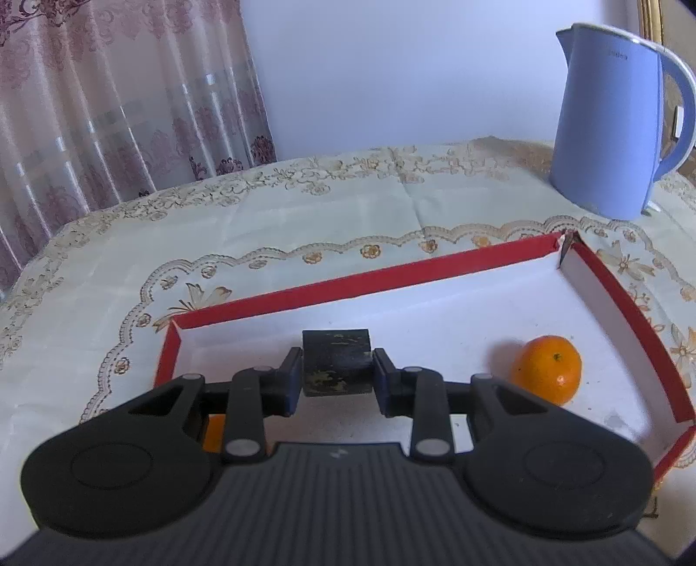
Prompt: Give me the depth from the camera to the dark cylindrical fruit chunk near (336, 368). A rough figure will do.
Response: 14 cm

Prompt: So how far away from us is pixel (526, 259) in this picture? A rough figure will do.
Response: 22 cm

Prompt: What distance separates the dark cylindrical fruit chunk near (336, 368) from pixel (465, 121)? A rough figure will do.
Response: 101 cm

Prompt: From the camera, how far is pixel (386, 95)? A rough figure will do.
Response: 91 cm

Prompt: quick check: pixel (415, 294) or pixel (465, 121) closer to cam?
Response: pixel (415, 294)

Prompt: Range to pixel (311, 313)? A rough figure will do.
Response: 22 cm

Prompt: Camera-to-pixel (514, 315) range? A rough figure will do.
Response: 20 cm

